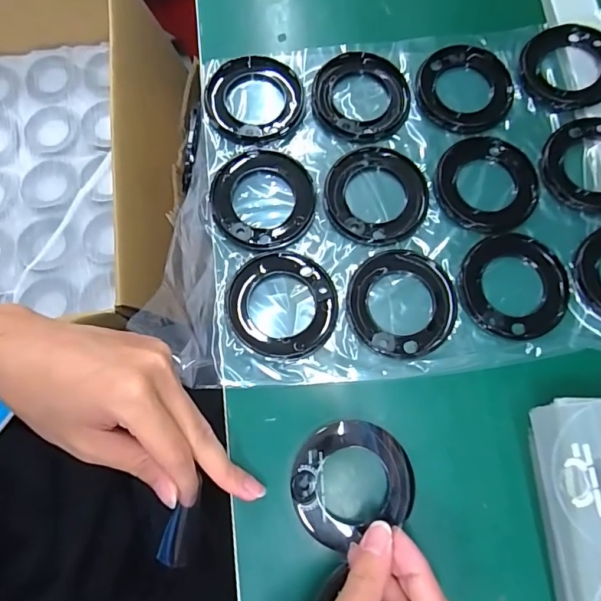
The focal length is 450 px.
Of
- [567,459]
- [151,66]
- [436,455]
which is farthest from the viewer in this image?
[151,66]

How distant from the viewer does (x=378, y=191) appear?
0.337m

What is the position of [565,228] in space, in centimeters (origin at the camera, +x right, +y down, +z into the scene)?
(19.9, -5.4, 32.9)

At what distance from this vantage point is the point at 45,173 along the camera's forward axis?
62.5cm

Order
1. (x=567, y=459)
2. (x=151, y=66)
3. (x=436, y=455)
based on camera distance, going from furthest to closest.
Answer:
(x=151, y=66) → (x=436, y=455) → (x=567, y=459)

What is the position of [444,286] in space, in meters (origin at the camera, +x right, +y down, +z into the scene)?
(0.104, -0.010, 0.320)

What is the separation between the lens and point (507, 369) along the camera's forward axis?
1.001 feet

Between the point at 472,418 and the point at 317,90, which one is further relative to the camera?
the point at 317,90

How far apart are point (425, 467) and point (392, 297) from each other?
0.383ft

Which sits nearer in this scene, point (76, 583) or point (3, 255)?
point (76, 583)

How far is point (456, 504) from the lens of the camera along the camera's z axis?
28.8cm

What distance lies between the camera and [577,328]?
1.013 ft

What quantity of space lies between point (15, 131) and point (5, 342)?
0.513 meters

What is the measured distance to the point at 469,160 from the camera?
0.344m

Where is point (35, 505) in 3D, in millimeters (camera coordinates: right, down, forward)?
(-222, 172, 385)

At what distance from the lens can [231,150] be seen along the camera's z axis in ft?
1.116

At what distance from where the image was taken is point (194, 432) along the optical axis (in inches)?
10.92

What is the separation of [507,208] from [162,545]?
0.354m

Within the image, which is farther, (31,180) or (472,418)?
(31,180)

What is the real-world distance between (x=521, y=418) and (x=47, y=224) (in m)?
0.607

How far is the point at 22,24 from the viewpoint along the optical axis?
0.621m

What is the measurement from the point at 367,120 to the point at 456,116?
0.073 metres

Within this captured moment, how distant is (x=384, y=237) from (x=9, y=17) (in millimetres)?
627
